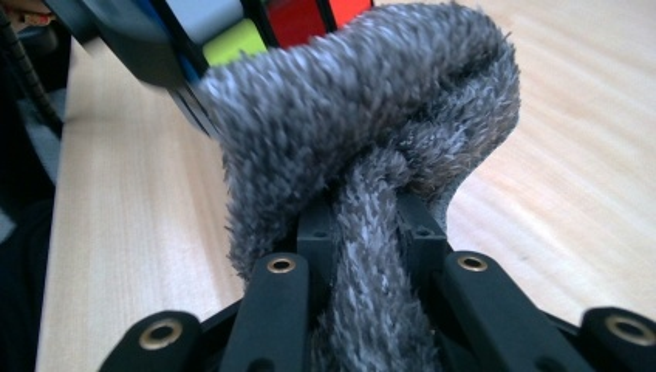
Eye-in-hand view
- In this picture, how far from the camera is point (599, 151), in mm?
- Depth: 226 millimetres.
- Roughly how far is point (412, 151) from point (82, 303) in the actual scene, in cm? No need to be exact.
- Roughly 18 centimetres.
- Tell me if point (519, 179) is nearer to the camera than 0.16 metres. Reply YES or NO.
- NO
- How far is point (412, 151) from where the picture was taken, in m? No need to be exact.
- Depth: 0.09 metres.
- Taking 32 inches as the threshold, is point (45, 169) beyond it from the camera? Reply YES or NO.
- NO
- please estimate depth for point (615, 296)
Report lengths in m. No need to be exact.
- It's 0.16 metres away.
